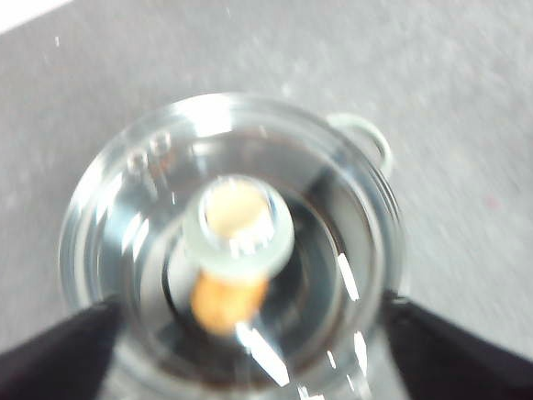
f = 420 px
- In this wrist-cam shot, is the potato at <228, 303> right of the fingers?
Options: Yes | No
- No
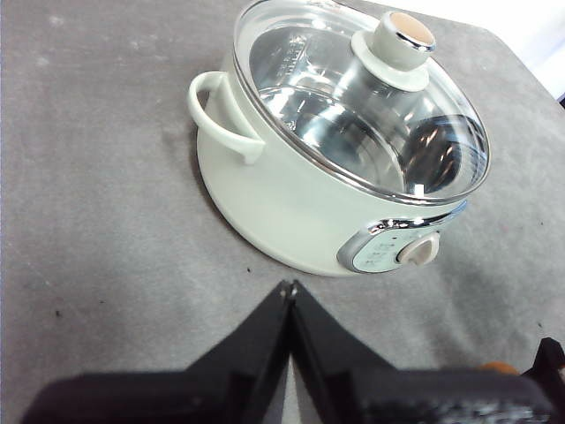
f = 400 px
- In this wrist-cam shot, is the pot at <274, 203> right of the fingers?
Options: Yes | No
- No
